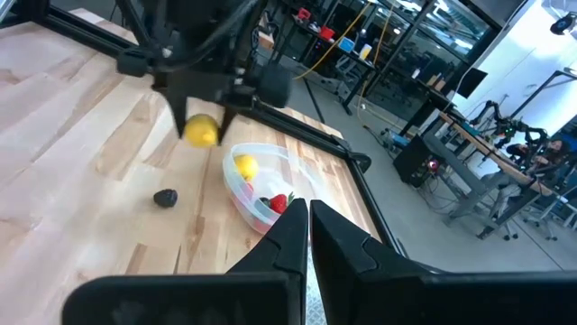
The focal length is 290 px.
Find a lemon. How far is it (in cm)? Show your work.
Pixel: (201, 127)
Edge pixels: (184, 129), (217, 131)
Size in pixels = √((217 − 184)² + (131 − 129)²) = 33 px
Real size ≈ 3.9 cm
Distance = focal length × real size / size in pixels = 290 × 3.9 / 33 = 34.3 cm
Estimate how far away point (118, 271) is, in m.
0.276
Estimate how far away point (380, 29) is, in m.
4.304
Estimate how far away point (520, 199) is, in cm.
325.8
